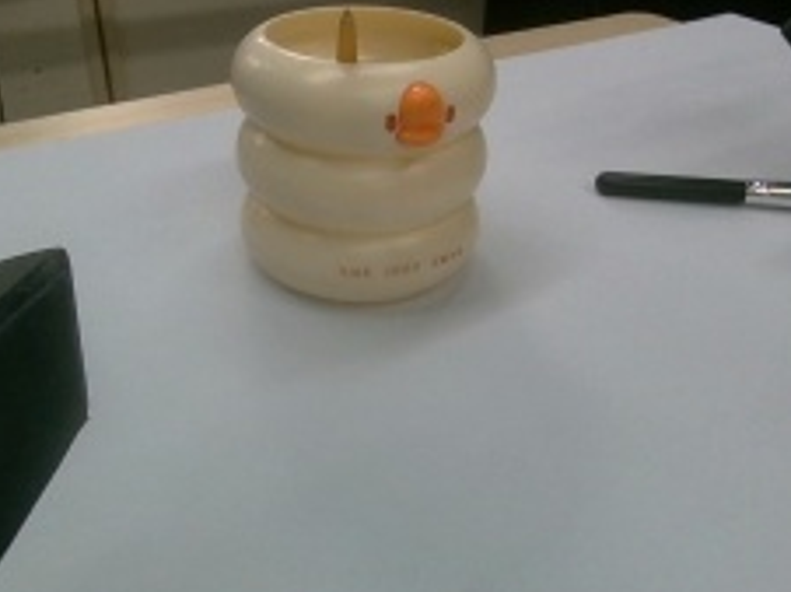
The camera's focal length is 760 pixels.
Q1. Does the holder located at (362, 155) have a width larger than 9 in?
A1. No

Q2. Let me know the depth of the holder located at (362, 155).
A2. ~26.9 cm

